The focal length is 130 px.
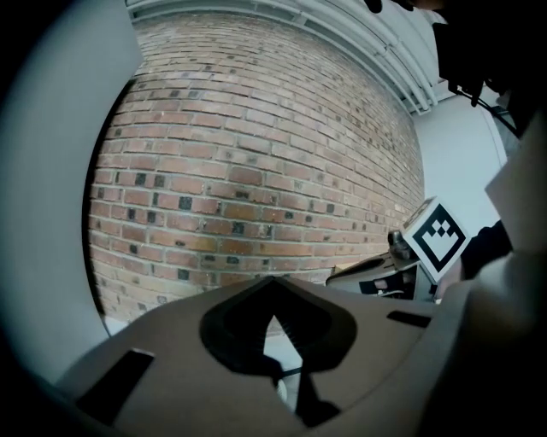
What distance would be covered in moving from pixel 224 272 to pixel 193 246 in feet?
0.439

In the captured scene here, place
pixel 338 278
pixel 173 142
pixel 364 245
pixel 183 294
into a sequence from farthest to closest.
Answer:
pixel 364 245 → pixel 183 294 → pixel 173 142 → pixel 338 278

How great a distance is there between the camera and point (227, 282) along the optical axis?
404 mm

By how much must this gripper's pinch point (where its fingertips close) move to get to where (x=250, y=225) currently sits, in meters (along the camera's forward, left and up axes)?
(0.310, 0.079, 0.024)

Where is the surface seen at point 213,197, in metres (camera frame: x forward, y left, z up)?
(0.383, 0.186, 0.061)

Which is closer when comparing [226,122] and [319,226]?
[226,122]

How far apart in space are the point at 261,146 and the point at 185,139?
256 millimetres

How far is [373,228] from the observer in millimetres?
627

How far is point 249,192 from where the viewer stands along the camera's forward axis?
0.415 m

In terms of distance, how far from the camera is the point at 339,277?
0.165 m

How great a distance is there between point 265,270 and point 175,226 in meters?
0.336

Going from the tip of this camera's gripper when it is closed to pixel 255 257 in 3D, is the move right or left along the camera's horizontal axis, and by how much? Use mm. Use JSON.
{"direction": "left", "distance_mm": 67}

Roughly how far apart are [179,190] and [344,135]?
0.753m

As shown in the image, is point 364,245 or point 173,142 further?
point 364,245

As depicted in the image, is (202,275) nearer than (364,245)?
Yes

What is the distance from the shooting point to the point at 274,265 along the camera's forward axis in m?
0.453

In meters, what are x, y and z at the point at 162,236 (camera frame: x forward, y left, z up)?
(0.335, 0.348, -0.064)

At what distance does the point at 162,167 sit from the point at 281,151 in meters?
0.408

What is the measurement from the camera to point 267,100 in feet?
1.347

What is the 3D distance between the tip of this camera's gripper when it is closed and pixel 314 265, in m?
0.453

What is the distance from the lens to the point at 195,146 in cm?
35.1

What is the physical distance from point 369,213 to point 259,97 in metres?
0.768

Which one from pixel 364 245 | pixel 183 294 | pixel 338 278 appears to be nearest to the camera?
pixel 338 278

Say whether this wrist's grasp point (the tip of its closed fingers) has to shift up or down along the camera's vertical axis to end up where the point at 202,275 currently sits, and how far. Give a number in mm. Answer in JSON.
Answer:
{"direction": "down", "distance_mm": 142}

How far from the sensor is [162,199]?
0.331 m

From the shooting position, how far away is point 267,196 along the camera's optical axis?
17.04 inches

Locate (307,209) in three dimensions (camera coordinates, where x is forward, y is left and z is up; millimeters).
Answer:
(484, -134, 28)
